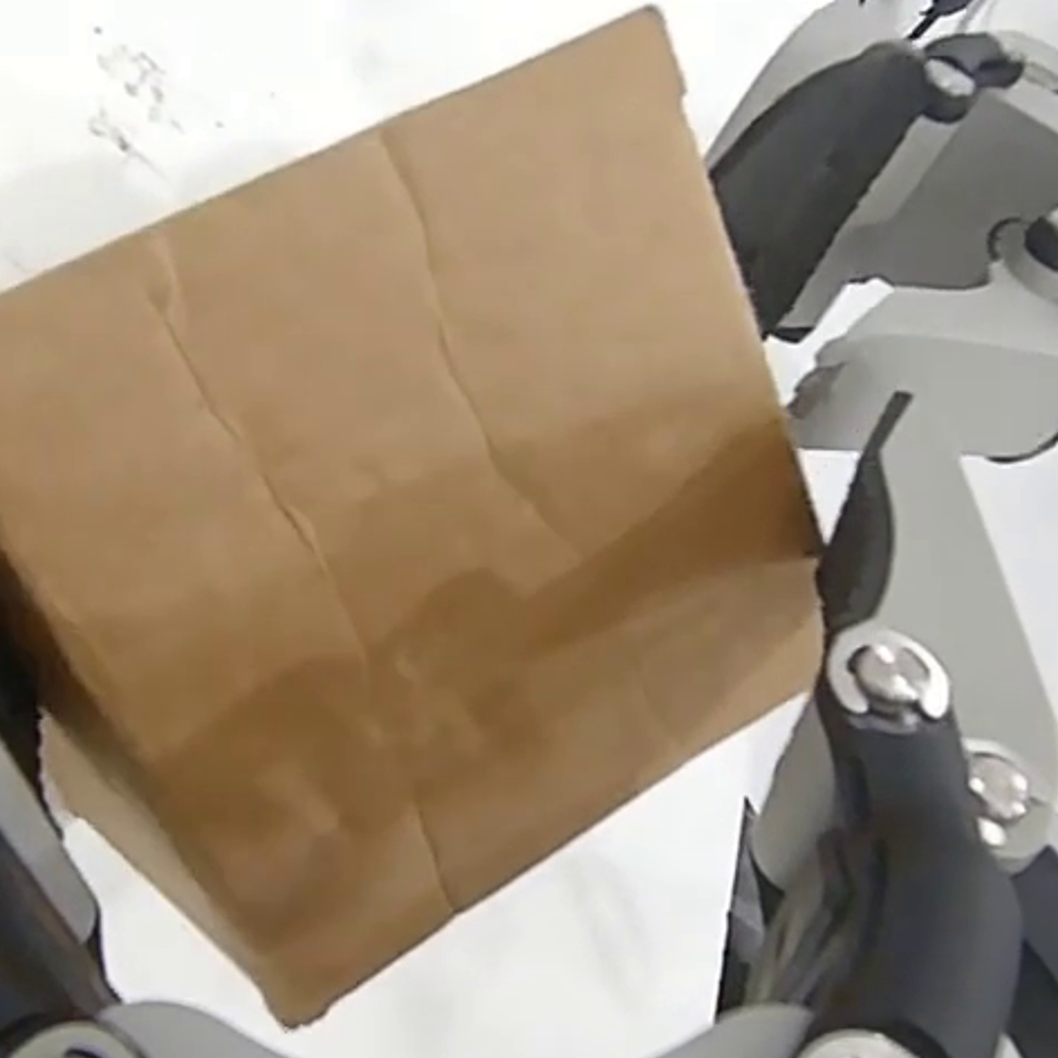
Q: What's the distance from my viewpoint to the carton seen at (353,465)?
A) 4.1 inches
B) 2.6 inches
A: A
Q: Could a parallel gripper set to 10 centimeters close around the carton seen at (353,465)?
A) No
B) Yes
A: B
